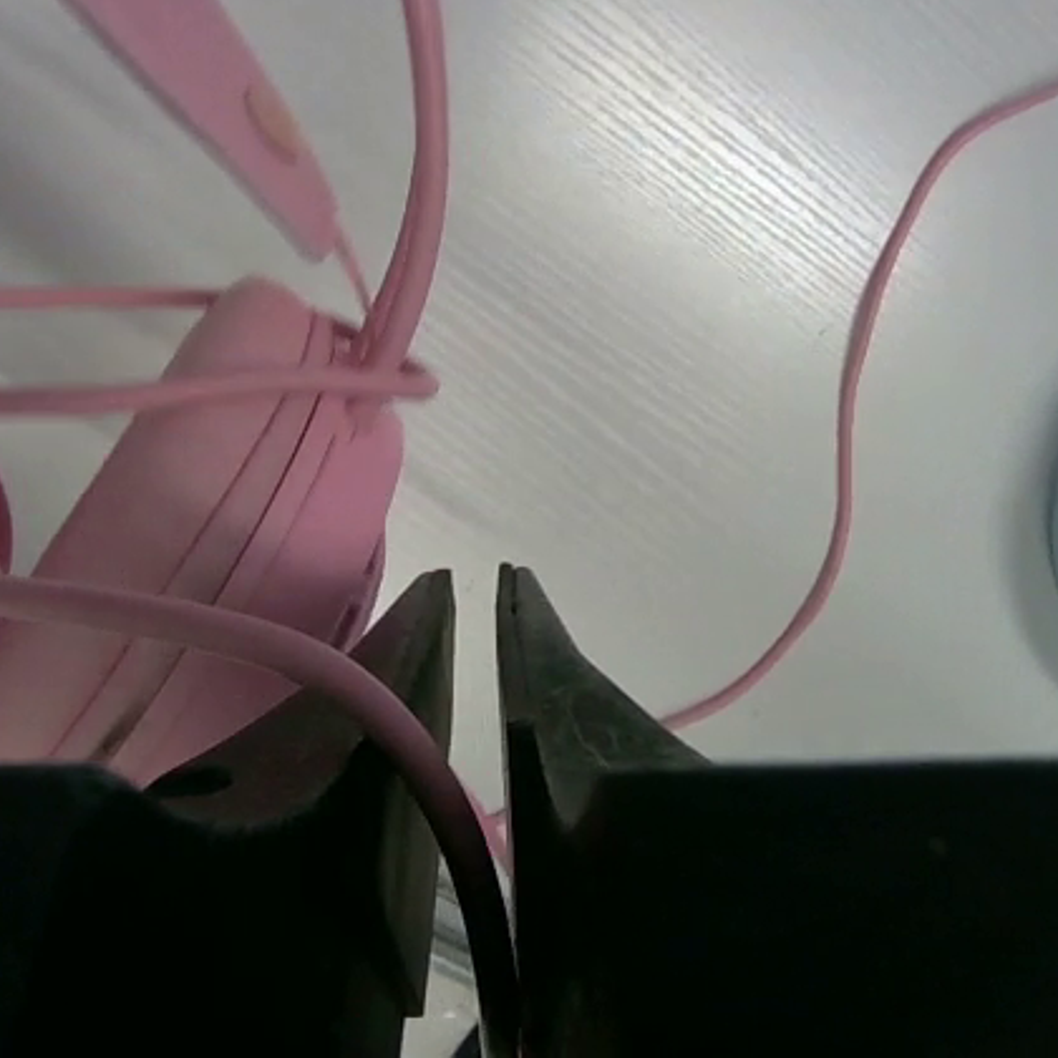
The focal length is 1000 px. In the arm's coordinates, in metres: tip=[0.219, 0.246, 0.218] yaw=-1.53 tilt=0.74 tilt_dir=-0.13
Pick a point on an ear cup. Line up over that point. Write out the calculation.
Ear cup: pixel (195, 505)
Where the gripper would land: (411, 439)
Offset right in the picture ≈ -0.042 m
Offset up in the picture ≈ 0.013 m (as if seen from straight overhead; perspective puts the point's pixel below the landing spot)
Picture right, in the arm's axes = (cos(yaw), sin(yaw)) = (cos(-1.53), sin(-1.53)) = (0.041, -0.999)
Picture up, in the arm's axes = (-sin(yaw), cos(yaw)) = (0.999, 0.041)
Move = offset right × picture right + offset up × picture up = -0.042 × (0.041, -0.999) + 0.013 × (0.999, 0.041) = (0.011, 0.042) m
Target = tip + move = (0.219, 0.246) + (0.011, 0.042) = (0.230, 0.288) m
Length of the move = √(0.011² + 0.042²) = 0.043 m
Lined up before the move (within 0.02 m)? 0.043 ≥ 0.02, so no
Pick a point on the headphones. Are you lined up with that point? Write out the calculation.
Headphones: pixel (207, 580)
Where the gripper would land: (411, 439)
Offset right in the picture ≈ -0.040 m
Offset up in the picture ≈ 0.002 m
Picture right, in the arm's axes = (cos(yaw), sin(yaw)) = (cos(-1.53), sin(-1.53)) = (0.041, -0.999)
Picture up, in the arm's axes = (-sin(yaw), cos(yaw)) = (0.999, 0.041)
Move = offset right × picture right + offset up × picture up = -0.040 × (0.041, -0.999) + 0.002 × (0.999, 0.041) = (0.000, 0.040) m
Target = tip + move = (0.219, 0.246) + (0.000, 0.040) = (0.219, 0.286) m
Length of the move = √(0.000² + 0.040²) = 0.040 m
Lined up (within 0.02 m)? 0.040 ≥ 0.02, so no
